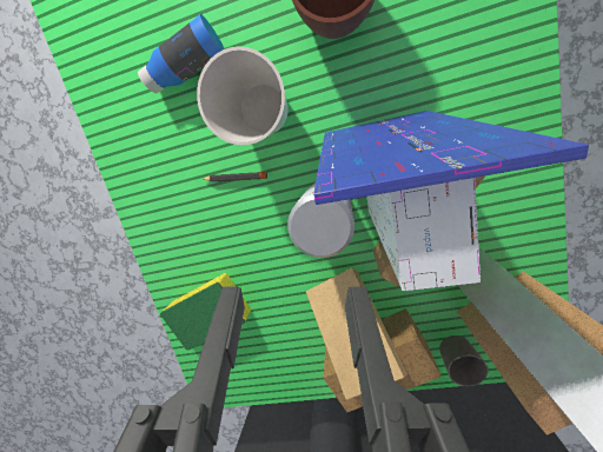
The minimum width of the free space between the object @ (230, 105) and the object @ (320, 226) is 7.1 centimeters.
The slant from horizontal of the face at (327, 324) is 39 deg.
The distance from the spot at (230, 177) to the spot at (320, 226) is 17.8 centimeters.
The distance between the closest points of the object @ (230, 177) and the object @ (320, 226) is 5.6 centimeters.
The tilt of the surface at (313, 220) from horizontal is 0 deg.
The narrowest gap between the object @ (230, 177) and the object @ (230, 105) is 4.7 centimeters.
